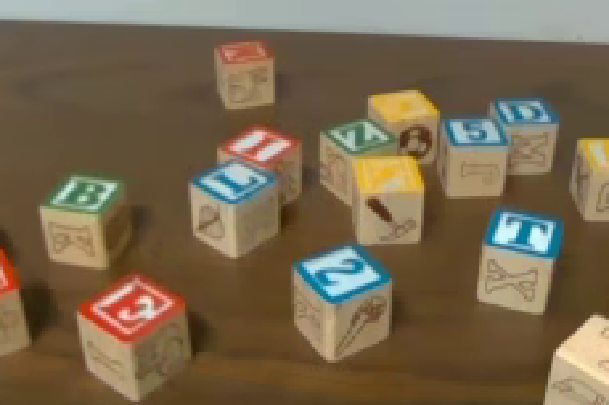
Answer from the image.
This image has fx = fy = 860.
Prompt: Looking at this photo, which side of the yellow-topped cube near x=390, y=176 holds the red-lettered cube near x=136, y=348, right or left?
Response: Left.

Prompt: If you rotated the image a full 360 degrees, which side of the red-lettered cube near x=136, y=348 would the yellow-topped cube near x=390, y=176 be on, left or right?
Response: Right.

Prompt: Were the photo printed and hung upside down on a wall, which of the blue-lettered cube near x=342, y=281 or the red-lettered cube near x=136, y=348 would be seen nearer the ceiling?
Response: The red-lettered cube.

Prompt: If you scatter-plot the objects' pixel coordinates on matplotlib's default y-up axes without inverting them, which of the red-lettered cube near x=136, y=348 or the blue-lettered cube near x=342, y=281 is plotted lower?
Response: The blue-lettered cube.

